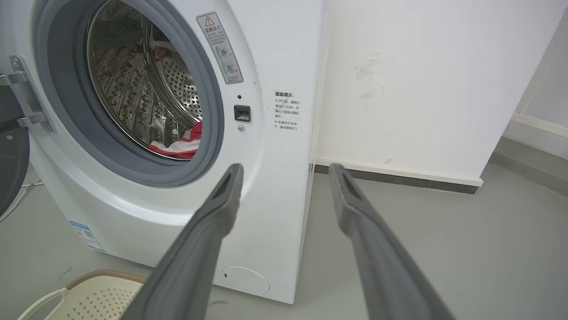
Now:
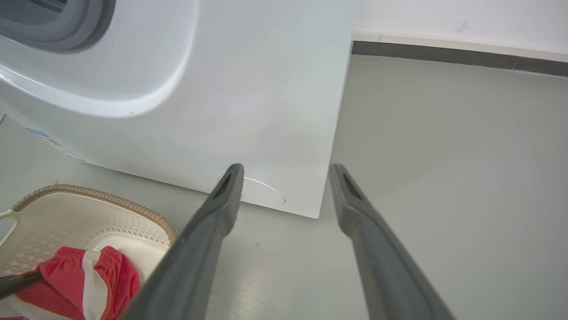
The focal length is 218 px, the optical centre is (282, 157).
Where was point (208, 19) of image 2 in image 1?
[248, 194]
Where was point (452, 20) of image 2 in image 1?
[381, 157]
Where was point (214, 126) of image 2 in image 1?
[234, 234]
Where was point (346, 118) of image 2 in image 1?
[313, 223]
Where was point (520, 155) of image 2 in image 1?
[436, 252]
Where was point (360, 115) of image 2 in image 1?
[324, 221]
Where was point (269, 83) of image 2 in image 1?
[269, 218]
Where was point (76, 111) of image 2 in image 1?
[139, 218]
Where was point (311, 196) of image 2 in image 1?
[287, 282]
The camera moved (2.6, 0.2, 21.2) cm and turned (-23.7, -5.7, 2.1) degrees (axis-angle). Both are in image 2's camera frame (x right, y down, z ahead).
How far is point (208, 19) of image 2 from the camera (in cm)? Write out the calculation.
In image 1: (248, 194)
Lens distortion: small
Without the rotation = (248, 194) rotated by (23.7, 5.7, -2.1) degrees = (270, 103)
Parallax in y = 103 - 19 = 84 px
Pixels from centre = 103 - 157 = -54 px
Depth = (focal length · move down - pixels from centre · move ahead) / parallax = (218 · 0.2 - (-54) · 21.2) / 84 = (43.6 - (-1144.8)) / 84 = 1188.4 / 84 = 14.1 cm
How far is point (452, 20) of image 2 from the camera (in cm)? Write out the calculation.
In image 1: (381, 157)
Lens distortion: too large to triangulate
Depth by eye ≈ 56.0 cm
